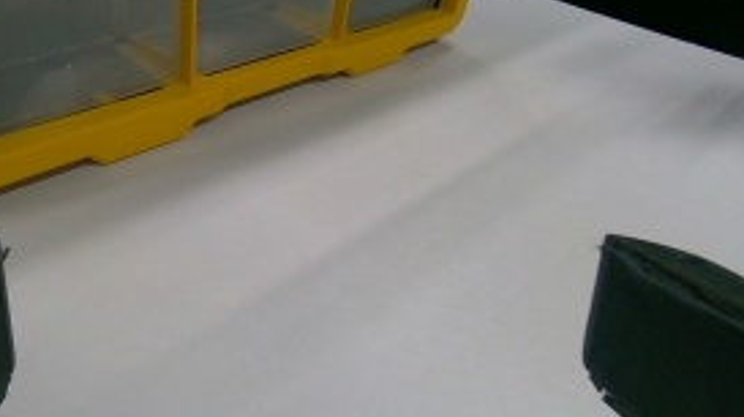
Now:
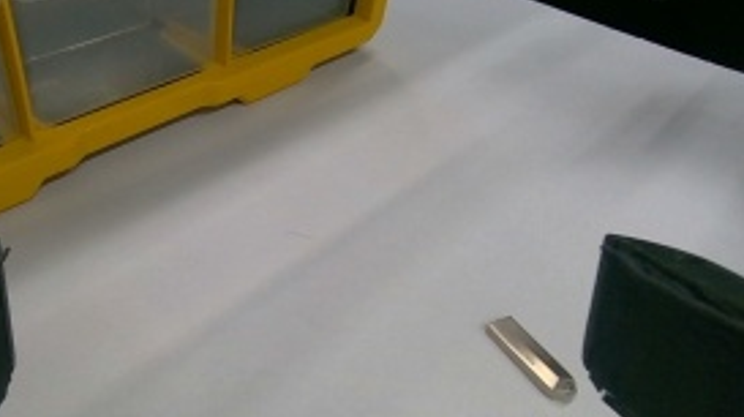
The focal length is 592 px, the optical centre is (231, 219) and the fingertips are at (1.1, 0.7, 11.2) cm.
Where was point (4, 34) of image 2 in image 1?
out of view
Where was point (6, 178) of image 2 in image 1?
[168, 114]
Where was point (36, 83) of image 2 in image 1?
[198, 34]
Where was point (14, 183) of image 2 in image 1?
[174, 120]
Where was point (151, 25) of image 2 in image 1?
[264, 7]
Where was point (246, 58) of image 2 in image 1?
[353, 36]
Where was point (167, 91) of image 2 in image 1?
[294, 56]
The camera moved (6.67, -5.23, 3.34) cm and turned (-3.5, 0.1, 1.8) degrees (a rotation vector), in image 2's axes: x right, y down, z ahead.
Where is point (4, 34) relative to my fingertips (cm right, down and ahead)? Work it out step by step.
In image 1: out of view, so can't triangulate
Estimated depth ~ 23.8 cm
Right of the camera = (x - centre x) * depth / focal length = (4 - 231) * 23.8 / 592 = -9.1 cm
Down from the camera = (y - centre y) * depth / focal length = (34 - 219) * 23.8 / 592 = -7.4 cm
From the fingertips = (right, down, depth) - fingertips = (-9.1, -7.4, 23.8) - (1.1, 0.7, 11.2) = (-10.2, -8.1, 12.6) cm
If I closed now, would that point be between the fingertips? no
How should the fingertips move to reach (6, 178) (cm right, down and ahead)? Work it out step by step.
In image 1: (168, 114)
Lens distortion: small
Corrected for the turn = (168, 114) rotated by (3.5, -0.1, -1.8) degrees = (162, 78)
Parallax in x = 162 - 6 = 156 px
Pixels from centre = 162 - 231 = -69 px
Depth = (focal length * move right - pixels from centre * move ahead) / parallax = (592 * 6.67 - (-69) * 3.34) / 156 = (3948.64 - (-230.46)) / 156 = 4179.1 / 156 = 26.8 cm
Right of the camera = (x - centre x) * depth / focal length = (6 - 231) * 26.8 / 592 = -10.2 cm
Down from the camera = (y - centre y) * depth / focal length = (178 - 219) * 26.8 / 592 = -1.9 cm
From the fingertips = (right, down, depth) - fingertips = (-10.2, -1.9, 26.8) - (1.1, 0.7, 11.2) = (-11.3, -2.6, 15.6) cm
If I closed now, would that point be between the fingertips? no
